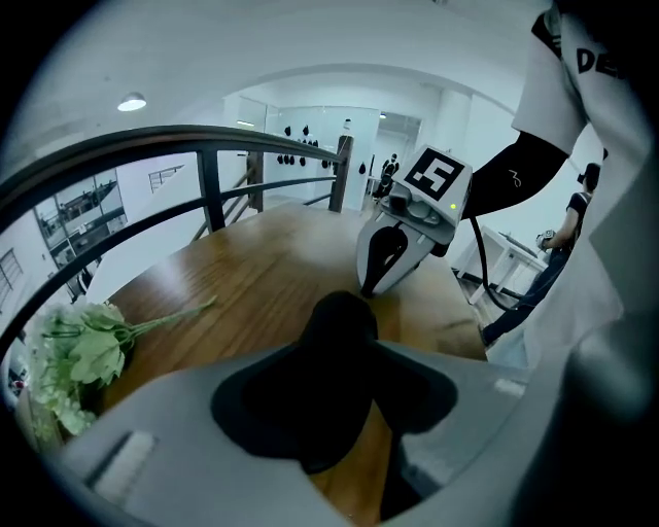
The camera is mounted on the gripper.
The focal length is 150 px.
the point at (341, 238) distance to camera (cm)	39.8
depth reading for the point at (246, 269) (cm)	24.7
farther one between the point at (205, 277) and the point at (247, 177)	point at (247, 177)
